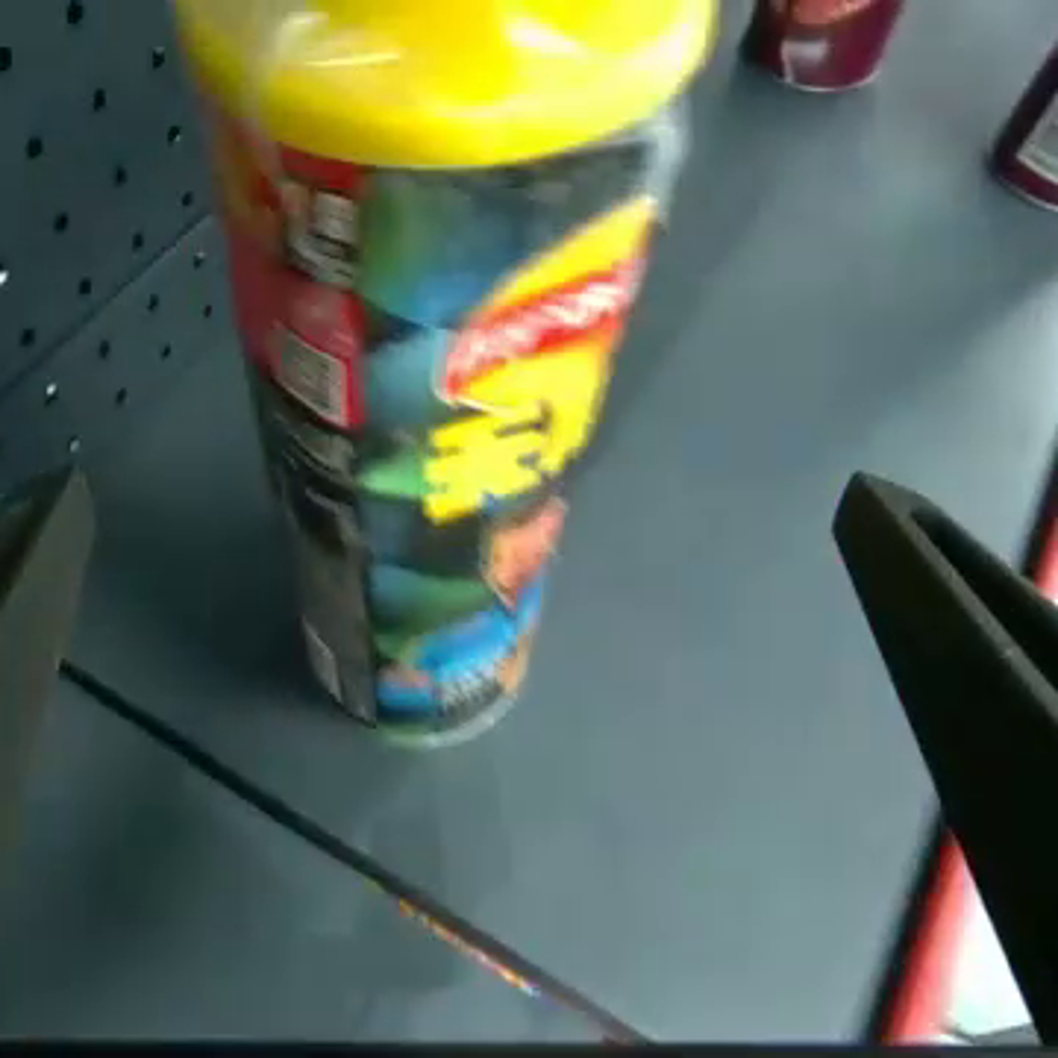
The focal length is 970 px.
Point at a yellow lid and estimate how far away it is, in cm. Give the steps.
Pixel: (383, 83)
Edges: (204, 83), (683, 83)
Size in the image = 683 - 204 = 479 px
Real size ≈ 6.2 cm
Distance = focal length · real size / size in the image = 970 · 6.2 / 479 = 12.6 cm
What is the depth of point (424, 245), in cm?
13.4
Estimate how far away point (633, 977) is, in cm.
25.2
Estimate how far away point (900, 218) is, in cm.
41.4
